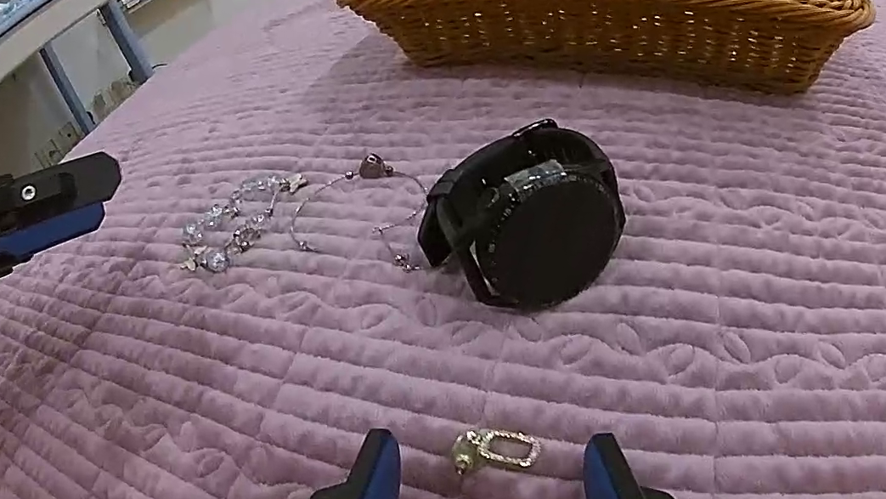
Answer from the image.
**Depth estimate for the black watch near (536, 235), please. Report lengths in mm. No need to be exact.**
150 mm

**How wide is the black watch near (536, 235), so I know how far to open the claw? Report lengths in mm. No need to be exact.**
56 mm

**The wicker basket near (612, 18) is how far from the black watch near (536, 235)? Report lengths in mm. No need to be exact.**
147 mm

**Quick one: depth of the small silver earring near (498, 451)? Report lengths in mm. No need to be exact.**
133 mm

**How far back from the lens is the wicker basket near (612, 18)? Report lengths in mm. No need to be exact.**
220 mm

